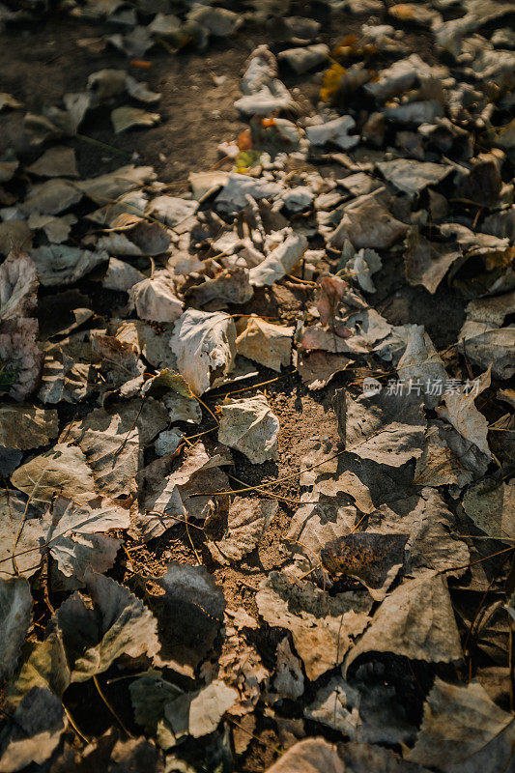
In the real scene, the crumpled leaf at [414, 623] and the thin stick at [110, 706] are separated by 150 mm, point to point.
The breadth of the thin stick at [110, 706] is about 2 mm.
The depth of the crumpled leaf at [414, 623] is 278 mm.
